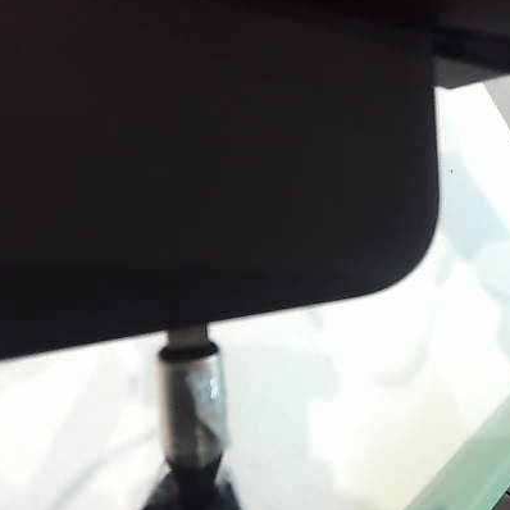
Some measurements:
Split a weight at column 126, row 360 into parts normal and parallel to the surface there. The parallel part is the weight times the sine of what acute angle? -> 0 degrees.
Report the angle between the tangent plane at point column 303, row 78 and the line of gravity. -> 60 degrees.
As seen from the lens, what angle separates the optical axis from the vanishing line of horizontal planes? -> 54 degrees.
